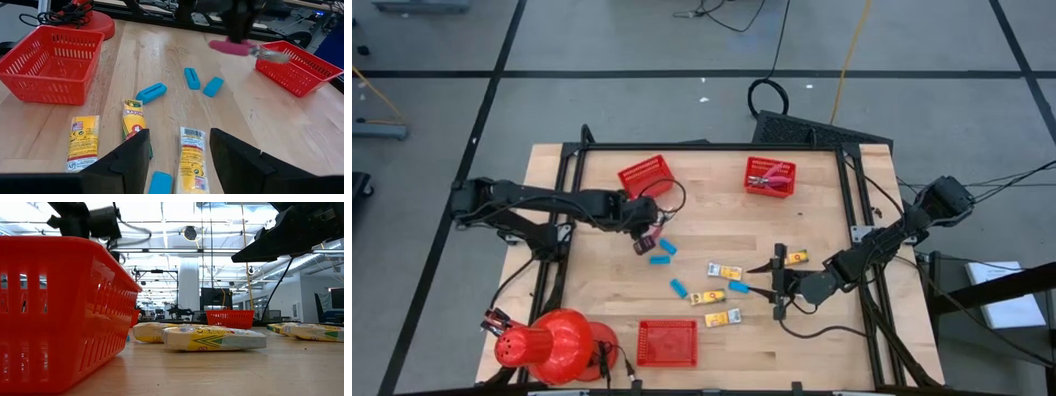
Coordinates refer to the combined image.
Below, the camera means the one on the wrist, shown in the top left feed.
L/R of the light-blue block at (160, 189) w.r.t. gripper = left
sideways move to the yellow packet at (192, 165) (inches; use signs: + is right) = 1
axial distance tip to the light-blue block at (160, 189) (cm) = 6
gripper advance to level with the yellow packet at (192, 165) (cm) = 8
